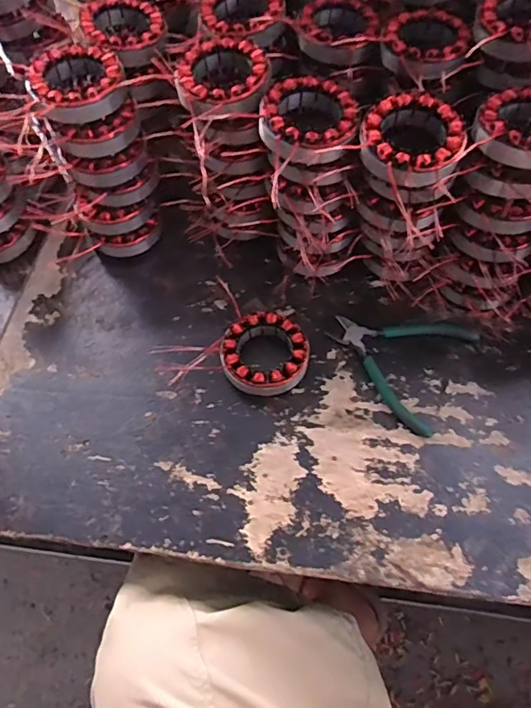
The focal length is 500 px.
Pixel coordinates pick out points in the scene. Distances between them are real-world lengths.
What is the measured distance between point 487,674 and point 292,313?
2.411 feet

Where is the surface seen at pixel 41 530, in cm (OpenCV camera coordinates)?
(-20.1, 15.9, 44.7)

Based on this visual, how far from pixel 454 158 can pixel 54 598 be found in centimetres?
98.1

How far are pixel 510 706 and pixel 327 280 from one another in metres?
0.775

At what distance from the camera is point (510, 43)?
0.442 metres

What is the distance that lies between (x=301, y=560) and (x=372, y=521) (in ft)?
0.235

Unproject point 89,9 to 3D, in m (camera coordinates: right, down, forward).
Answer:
(-0.179, -0.350, 0.505)

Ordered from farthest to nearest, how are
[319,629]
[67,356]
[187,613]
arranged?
[67,356] > [319,629] > [187,613]

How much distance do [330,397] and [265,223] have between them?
0.684ft

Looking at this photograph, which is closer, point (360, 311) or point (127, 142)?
point (127, 142)

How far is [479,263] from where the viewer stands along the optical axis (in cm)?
48.6

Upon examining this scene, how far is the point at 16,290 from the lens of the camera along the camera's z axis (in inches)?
22.56

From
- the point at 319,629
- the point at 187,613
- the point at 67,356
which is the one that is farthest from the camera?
the point at 67,356

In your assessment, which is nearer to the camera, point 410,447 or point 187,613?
point 187,613

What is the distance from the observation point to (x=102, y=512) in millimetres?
452

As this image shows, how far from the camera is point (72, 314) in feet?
1.827

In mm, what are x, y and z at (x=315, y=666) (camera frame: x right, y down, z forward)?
(48, 296, 472)

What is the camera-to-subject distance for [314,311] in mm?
549

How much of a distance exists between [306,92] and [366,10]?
16.6 centimetres

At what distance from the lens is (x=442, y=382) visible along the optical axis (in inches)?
19.89

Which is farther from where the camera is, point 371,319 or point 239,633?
point 371,319

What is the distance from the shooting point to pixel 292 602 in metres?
0.572

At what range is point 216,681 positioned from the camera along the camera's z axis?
1.285 ft
